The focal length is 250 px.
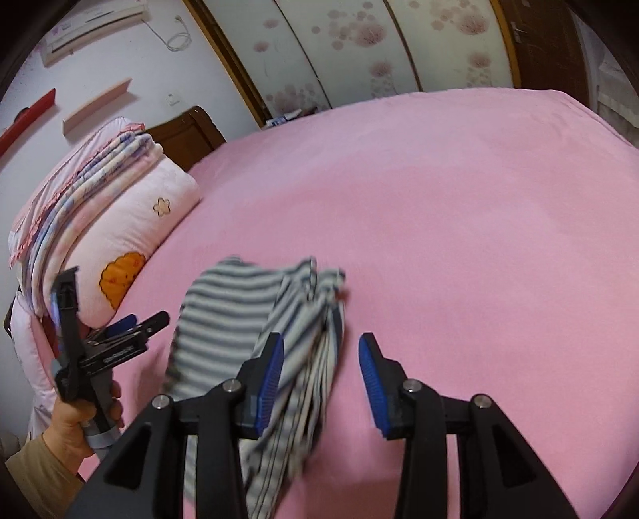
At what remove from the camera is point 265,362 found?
9.2 cm

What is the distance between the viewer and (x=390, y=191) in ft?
1.176

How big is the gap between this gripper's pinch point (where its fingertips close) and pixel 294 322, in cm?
8.7

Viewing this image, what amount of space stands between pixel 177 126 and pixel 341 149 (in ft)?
4.051

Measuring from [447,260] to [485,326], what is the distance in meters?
0.086

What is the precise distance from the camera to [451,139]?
1.335 ft

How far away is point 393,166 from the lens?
409 millimetres

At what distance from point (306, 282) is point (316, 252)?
3.66 inches

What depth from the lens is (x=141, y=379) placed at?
1.005 feet

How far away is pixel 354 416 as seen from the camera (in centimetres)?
17.0

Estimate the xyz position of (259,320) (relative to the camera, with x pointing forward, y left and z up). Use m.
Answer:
(0.245, 0.064, -0.047)

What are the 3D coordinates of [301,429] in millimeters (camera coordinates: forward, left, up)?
(163, 15, -120)

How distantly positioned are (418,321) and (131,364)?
49.7cm

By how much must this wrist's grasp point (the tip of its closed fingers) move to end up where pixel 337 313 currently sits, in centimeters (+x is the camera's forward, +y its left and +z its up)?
(9.0, -1.4, 0.2)

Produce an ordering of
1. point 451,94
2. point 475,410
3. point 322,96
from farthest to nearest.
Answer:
point 322,96 → point 451,94 → point 475,410

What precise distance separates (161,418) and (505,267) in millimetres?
281

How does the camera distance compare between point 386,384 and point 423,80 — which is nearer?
point 386,384

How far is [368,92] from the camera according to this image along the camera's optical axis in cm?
135.9

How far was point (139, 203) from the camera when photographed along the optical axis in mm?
571

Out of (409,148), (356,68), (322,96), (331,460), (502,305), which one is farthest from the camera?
(322,96)

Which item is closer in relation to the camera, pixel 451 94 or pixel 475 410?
pixel 475 410

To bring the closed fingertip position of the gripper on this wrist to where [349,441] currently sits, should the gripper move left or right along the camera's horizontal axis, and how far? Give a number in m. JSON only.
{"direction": "right", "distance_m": 0.021}

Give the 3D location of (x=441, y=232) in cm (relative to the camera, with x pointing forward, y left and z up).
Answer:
(26.3, -14.3, 5.0)

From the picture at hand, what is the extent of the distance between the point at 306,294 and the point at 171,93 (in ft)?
6.056

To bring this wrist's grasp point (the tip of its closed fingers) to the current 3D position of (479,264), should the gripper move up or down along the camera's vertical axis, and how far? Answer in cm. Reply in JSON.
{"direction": "up", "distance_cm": 4.7}

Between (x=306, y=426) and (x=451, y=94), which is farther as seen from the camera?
(x=451, y=94)

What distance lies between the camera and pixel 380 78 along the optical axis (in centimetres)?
124.6
